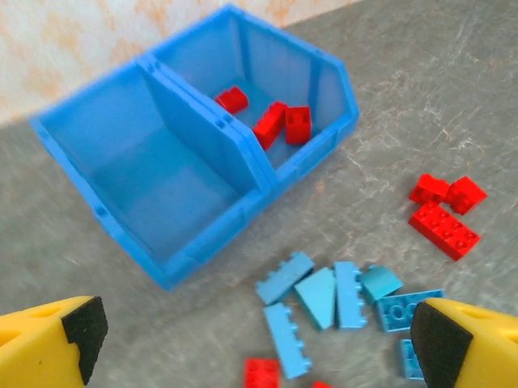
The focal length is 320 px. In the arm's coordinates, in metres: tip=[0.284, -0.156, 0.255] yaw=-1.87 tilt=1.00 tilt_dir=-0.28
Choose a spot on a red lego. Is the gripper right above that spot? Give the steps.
Red lego: at (432, 221)
Where the gripper would land: (273, 363)
Offset right in the picture ≈ 0.179 m
Offset up in the picture ≈ 0.135 m
Picture right, in the arm's axes = (cos(yaw), sin(yaw)) = (cos(-1.87), sin(-1.87)) = (-0.295, -0.956)
Picture up, in the arm's axes = (-sin(yaw), cos(yaw)) = (0.956, -0.295)
Move = offset right * picture right + offset up * picture up = 0.179 * (-0.295, -0.956) + 0.135 * (0.956, -0.295) = (0.076, -0.211) m
Target = tip + move = (0.284, -0.156) + (0.076, -0.211) = (0.360, -0.367) m
Length of the move = sqrt(0.076^2 + (-0.211)^2) = 0.224 m
Lined up (within 0.02 m)? 0.224 >= 0.02, so no
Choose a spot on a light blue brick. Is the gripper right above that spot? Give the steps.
Light blue brick: at (316, 291)
Where the gripper would land: (273, 363)
Offset right in the picture ≈ 0.044 m
Offset up in the picture ≈ 0.062 m
Picture right, in the arm's axes = (cos(yaw), sin(yaw)) = (cos(-1.87), sin(-1.87)) = (-0.295, -0.956)
Picture up, in the arm's axes = (-sin(yaw), cos(yaw)) = (0.956, -0.295)
Move = offset right * picture right + offset up * picture up = 0.044 * (-0.295, -0.956) + 0.062 * (0.956, -0.295) = (0.046, -0.060) m
Target = tip + move = (0.284, -0.156) + (0.046, -0.060) = (0.330, -0.216) m
Length of the move = sqrt(0.046^2 + (-0.060)^2) = 0.076 m
Lined up (within 0.02 m)? 0.076 >= 0.02, so no
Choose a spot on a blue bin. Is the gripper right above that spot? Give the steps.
Blue bin: at (173, 173)
Where the gripper would land: (273, 363)
Offset right in the picture ≈ -0.129 m
Offset up in the picture ≈ 0.233 m
Picture right, in the arm's axes = (cos(yaw), sin(yaw)) = (cos(-1.87), sin(-1.87)) = (-0.295, -0.956)
Picture up, in the arm's axes = (-sin(yaw), cos(yaw)) = (0.956, -0.295)
Move = offset right * picture right + offset up * picture up = -0.129 * (-0.295, -0.956) + 0.233 * (0.956, -0.295) = (0.261, 0.055) m
Target = tip + move = (0.284, -0.156) + (0.261, 0.055) = (0.545, -0.101) m
Length of the move = sqrt(0.261^2 + 0.055^2) = 0.267 m
Lined up (within 0.02 m)? 0.267 >= 0.02, so no
